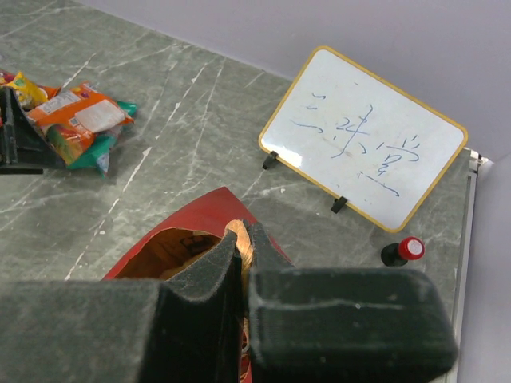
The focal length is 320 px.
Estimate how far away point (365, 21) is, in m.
0.522
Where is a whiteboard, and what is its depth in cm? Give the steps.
Position in the image: (363, 136)
Endpoints: (283, 96), (431, 189)
Span in pixels = sqrt((431 - 283)^2 + (189 - 96)^2) = 175 px
True span: about 30.0 cm
Depth = focal length * true span / span in pixels = 320 * 30.0 / 175 = 54.9 cm
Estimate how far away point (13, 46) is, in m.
0.651
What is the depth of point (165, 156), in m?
0.583
